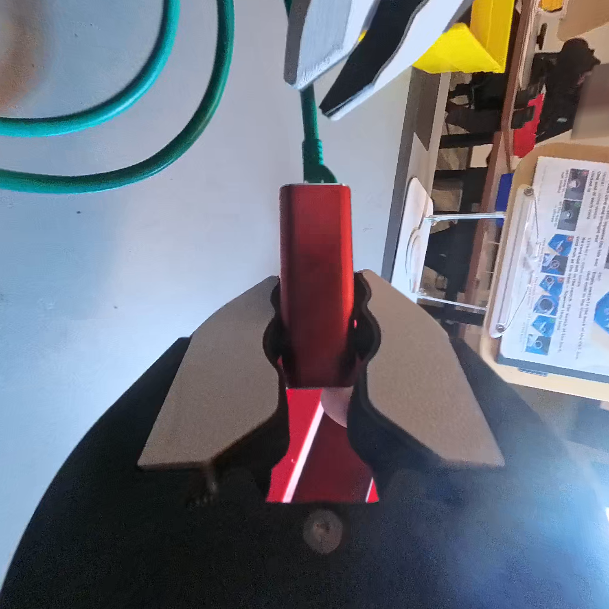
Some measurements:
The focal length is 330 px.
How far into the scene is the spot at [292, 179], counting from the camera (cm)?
It's roughly 26.8 cm from the lens.

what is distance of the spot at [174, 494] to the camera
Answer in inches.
Its depth is about 2.4 in.

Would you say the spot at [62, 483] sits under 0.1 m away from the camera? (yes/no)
Yes.

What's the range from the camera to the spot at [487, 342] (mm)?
It's about 463 mm away.

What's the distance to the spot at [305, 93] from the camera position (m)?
The depth is 0.122 m.

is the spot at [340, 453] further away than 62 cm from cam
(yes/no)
No.

